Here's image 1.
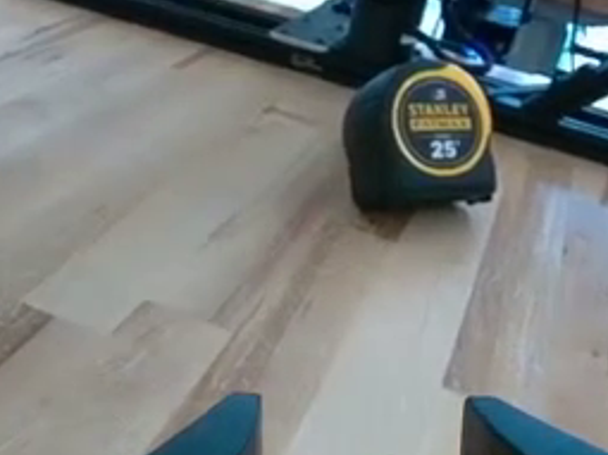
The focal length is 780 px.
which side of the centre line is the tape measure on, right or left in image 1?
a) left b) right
b)
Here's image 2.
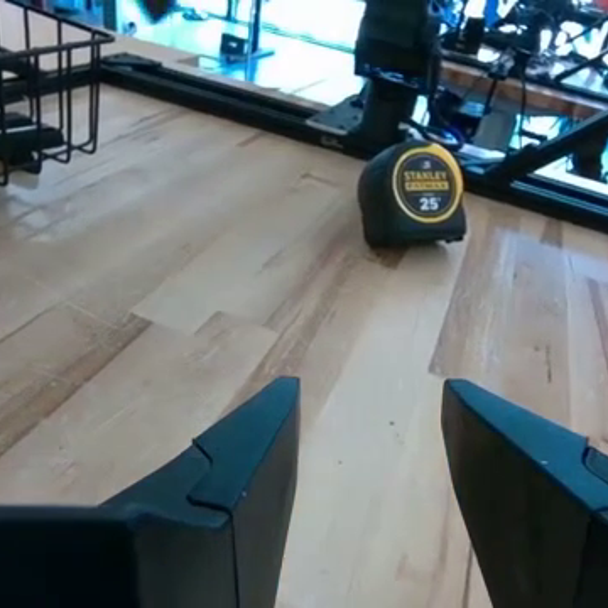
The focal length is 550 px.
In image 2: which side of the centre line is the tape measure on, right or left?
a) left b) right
b)
